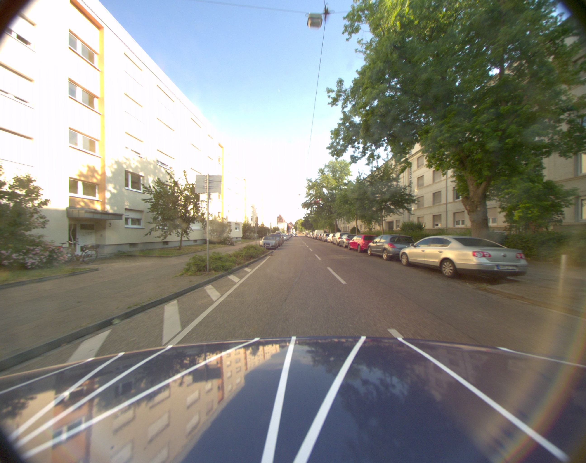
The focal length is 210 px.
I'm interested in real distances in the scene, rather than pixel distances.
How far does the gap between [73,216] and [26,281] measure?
20.1 feet

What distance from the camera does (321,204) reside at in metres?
51.2

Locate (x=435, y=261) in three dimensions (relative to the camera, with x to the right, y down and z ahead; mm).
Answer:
(5124, 997, 7461)

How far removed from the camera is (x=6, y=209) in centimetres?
750

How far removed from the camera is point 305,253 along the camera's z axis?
17.7 m

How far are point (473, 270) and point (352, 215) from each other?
26.5 meters

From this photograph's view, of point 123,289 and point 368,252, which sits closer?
point 123,289

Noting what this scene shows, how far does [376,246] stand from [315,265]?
4.54m

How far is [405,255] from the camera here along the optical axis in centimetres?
943

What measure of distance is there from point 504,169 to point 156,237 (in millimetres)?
23135

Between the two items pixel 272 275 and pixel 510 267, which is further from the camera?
pixel 272 275

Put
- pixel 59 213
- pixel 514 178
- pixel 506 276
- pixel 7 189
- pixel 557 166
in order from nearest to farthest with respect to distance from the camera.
1. pixel 506 276
2. pixel 7 189
3. pixel 514 178
4. pixel 59 213
5. pixel 557 166

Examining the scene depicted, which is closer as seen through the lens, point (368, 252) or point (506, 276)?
point (506, 276)

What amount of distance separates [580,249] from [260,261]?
1399 cm

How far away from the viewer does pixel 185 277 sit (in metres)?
8.00

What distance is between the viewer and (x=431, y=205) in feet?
92.0

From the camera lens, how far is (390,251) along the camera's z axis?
11.1 metres

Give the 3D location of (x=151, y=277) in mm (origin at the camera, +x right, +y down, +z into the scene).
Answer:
(-5372, 1649, 7747)

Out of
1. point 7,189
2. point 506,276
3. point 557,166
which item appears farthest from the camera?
point 557,166

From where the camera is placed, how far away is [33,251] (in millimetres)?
7477

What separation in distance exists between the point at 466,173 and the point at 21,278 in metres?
18.7

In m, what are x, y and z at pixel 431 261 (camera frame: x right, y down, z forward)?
(5.10, 1.01, 7.62)

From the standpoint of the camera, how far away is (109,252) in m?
13.6
